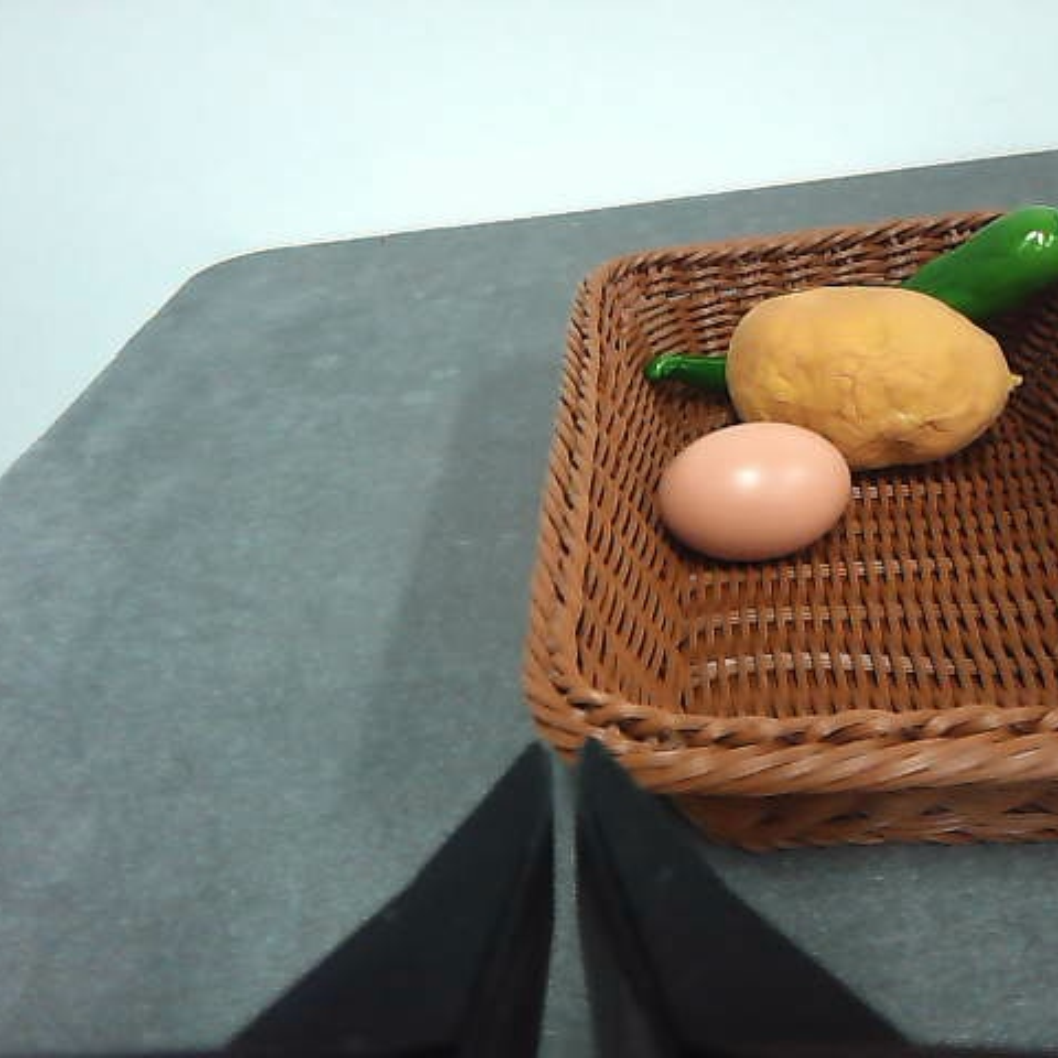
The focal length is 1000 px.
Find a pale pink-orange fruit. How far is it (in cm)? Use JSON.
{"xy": [752, 488], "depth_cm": 30.1}
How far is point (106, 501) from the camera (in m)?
0.439
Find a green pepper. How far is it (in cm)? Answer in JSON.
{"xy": [995, 263], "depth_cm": 36.4}
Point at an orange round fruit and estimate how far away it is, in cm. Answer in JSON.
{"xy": [873, 371], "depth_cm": 32.1}
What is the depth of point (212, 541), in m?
0.399
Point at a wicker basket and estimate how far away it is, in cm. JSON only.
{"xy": [616, 640], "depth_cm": 25.5}
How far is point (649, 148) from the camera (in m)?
0.689
